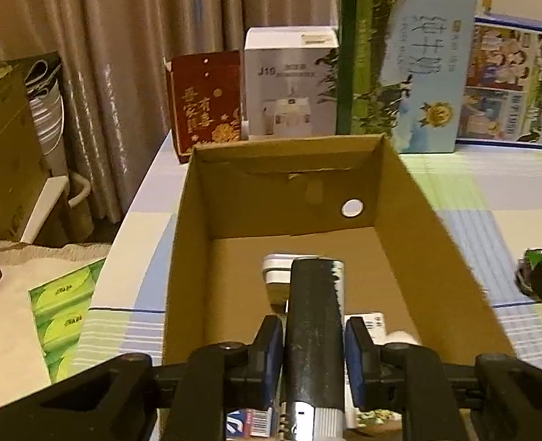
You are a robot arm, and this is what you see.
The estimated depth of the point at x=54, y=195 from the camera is 51 in.
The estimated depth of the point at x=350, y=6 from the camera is 22 in.
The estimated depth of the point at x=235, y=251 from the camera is 20 in.
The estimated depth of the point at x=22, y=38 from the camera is 57 in.
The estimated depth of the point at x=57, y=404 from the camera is 3 in.
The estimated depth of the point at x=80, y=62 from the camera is 57 in.
